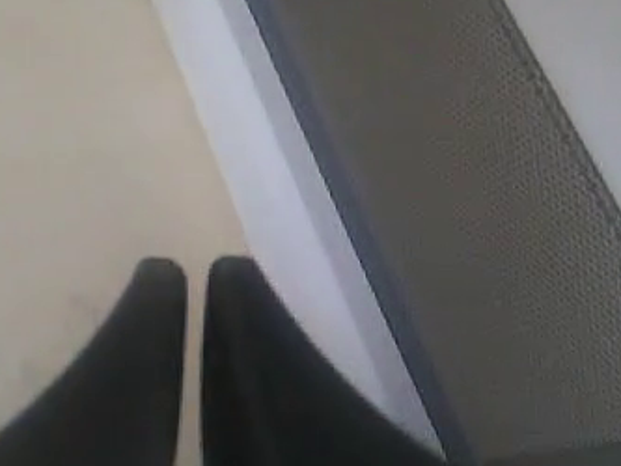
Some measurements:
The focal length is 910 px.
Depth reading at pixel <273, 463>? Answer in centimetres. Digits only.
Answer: 7.3
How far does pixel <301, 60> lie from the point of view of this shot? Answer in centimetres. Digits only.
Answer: 33.1
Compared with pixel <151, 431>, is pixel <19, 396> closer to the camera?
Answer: no
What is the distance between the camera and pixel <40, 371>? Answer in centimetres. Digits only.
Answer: 33.7
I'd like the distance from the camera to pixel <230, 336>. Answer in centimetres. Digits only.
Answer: 9.8
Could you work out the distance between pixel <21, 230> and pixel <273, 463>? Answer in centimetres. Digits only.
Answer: 30.1
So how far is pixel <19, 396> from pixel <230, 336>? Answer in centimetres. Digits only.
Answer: 25.7
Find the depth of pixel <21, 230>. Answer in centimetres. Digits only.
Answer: 35.3
